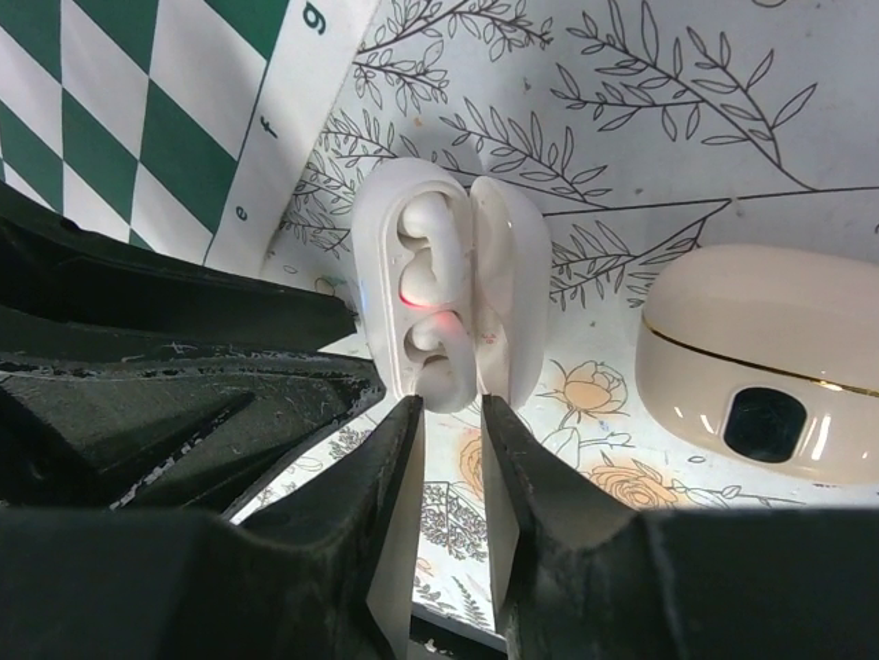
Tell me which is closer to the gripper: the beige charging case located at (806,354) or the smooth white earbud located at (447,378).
The answer is the smooth white earbud.
